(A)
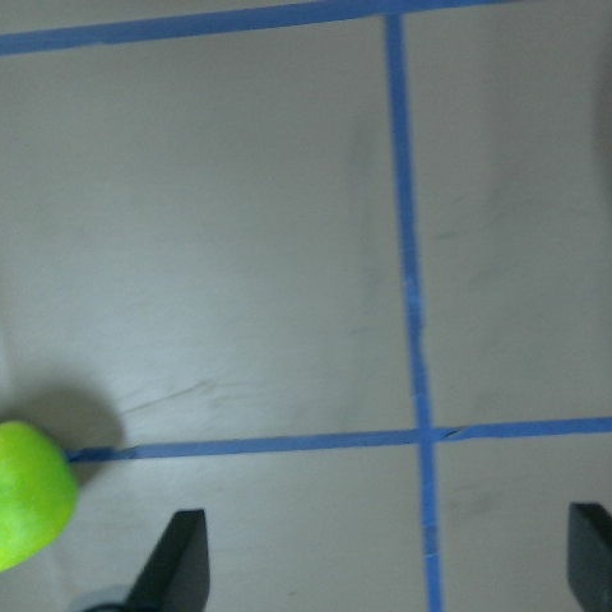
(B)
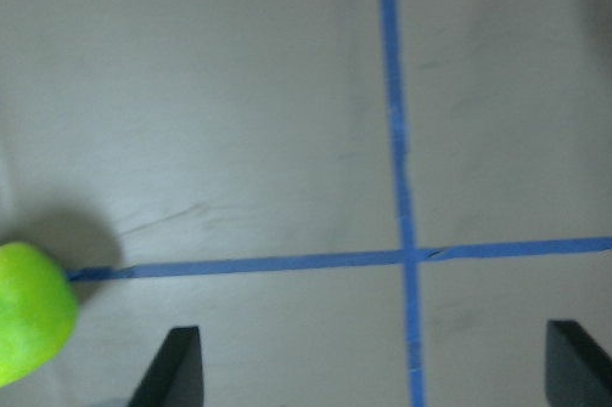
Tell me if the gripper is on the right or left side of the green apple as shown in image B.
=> right
